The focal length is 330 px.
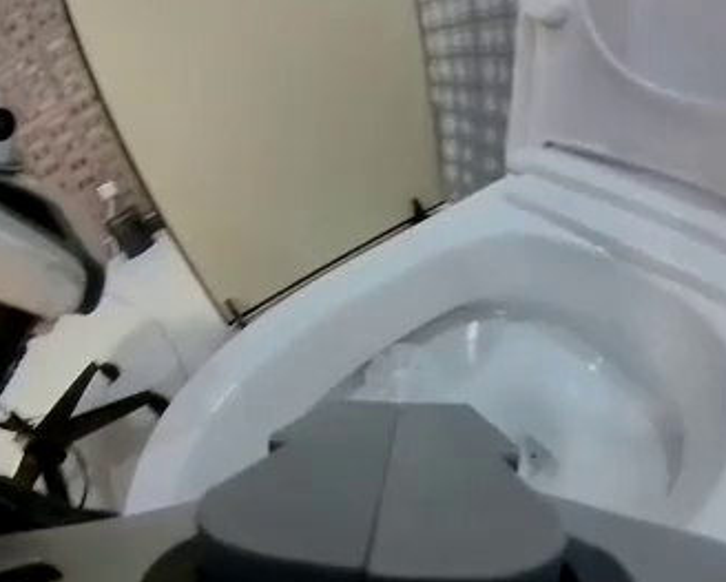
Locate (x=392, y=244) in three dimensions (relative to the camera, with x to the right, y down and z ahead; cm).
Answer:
(2.9, -4.5, 32.3)

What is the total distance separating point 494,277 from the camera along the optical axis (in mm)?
320

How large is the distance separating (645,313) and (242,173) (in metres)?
0.925

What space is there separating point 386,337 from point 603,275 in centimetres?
20.3

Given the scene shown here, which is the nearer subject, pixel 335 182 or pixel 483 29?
pixel 483 29

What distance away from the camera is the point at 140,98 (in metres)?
0.670

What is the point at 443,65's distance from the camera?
891 mm

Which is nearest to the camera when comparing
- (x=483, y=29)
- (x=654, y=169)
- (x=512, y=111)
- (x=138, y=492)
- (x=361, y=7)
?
(x=138, y=492)

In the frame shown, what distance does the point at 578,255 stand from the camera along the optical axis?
0.870ft

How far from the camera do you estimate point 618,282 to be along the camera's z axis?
0.238 metres

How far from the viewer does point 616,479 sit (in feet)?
0.776

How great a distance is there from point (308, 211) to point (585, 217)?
0.855 m

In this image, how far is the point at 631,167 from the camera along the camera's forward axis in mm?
246

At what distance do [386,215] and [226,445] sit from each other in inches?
39.95

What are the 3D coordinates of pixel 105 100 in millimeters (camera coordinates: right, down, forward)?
(-607, -453, 633)

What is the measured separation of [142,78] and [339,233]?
703mm

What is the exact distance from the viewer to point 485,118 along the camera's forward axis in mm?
809

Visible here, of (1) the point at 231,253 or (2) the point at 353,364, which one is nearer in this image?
(2) the point at 353,364

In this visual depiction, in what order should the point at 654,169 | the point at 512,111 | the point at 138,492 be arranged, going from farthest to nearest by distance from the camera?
the point at 512,111 → the point at 654,169 → the point at 138,492

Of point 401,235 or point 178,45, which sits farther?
point 178,45

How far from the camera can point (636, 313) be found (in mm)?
230

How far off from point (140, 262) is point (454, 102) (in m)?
1.782

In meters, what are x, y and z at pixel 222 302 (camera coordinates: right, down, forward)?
(-0.429, 0.031, 0.987)
